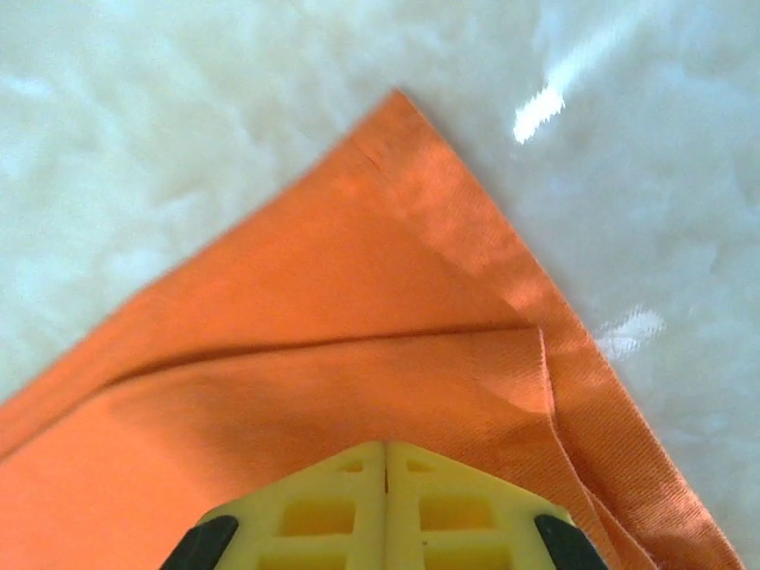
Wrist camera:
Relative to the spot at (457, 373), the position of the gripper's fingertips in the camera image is lower.
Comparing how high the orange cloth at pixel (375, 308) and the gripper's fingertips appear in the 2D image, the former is higher.
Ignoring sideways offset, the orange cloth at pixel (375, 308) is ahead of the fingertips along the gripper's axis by 7 cm.
